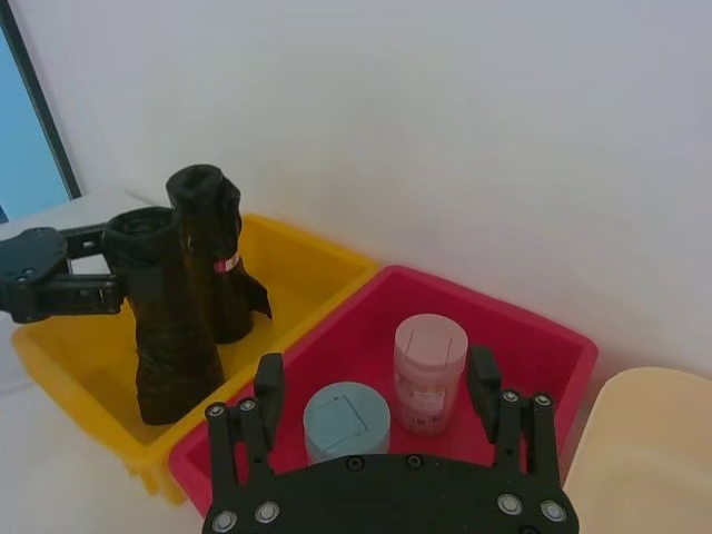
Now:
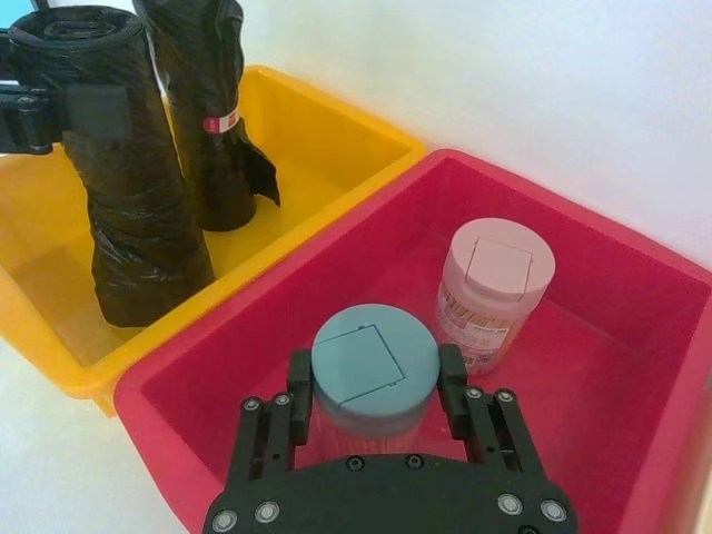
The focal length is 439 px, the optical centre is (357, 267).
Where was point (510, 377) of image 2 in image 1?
[458, 433]
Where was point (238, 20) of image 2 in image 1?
[237, 198]
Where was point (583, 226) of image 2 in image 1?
[493, 312]
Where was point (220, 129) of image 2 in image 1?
[226, 268]
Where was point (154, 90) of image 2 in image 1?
[186, 253]
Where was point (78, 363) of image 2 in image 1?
[140, 442]
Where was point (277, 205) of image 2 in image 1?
[269, 318]
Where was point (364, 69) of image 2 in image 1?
[328, 212]
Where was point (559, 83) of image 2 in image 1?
[458, 217]
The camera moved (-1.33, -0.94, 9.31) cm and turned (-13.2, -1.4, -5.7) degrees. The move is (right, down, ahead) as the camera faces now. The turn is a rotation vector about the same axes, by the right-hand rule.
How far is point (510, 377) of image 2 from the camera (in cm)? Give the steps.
In image 1: (458, 433)
Lens distortion: small
With the camera's turn undone = (458, 433) rotated by (13.2, 1.4, 5.7) degrees = (452, 335)
Shift in x = 452 - 510 = -58 px
Pixels from centre = 452 - 357 = 95 px
Depth = (focal length · move right - pixels from centre · move ahead) / shift = (439 · (-1.33) - 95 · 9.31) / (-58) = (-583.87 - 884.45) / (-58) = -1468.32 / (-58) = 25.3 cm
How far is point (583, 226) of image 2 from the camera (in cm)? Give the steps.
In image 1: (493, 312)
Lens distortion: small
With the camera's turn undone = (493, 312) rotated by (13.2, 1.4, 5.7) degrees = (505, 225)
Shift in x = 505 - 583 = -78 px
Pixels from centre = 505 - 357 = 148 px
Depth = (focal length · move right - pixels from centre · move ahead) / shift = (439 · (-1.33) - 148 · 9.31) / (-78) = (-583.87 - 1377.88) / (-78) = -1961.75 / (-78) = 25.2 cm
